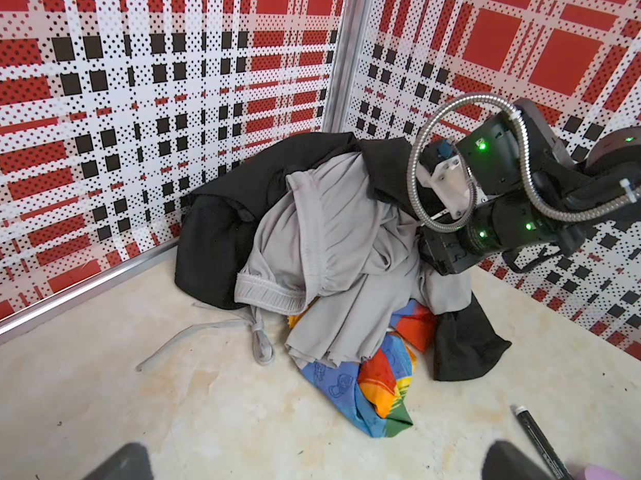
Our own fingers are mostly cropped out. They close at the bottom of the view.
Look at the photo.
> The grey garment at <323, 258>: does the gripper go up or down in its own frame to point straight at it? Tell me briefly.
It's down.
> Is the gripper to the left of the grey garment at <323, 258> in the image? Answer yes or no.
yes
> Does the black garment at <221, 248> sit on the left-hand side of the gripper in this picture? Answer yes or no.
yes
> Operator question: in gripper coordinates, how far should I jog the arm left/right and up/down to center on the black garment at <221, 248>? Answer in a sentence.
The gripper should go 4.8 in to the left and 4.1 in down.
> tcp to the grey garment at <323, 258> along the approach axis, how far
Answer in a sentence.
Ignoring sideways offset, the grey garment at <323, 258> is ahead of the fingertips along the gripper's pointing direction by 12.5 in.
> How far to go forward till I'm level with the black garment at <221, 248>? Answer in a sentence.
To be level with the black garment at <221, 248>, the gripper must still advance 14.5 in.
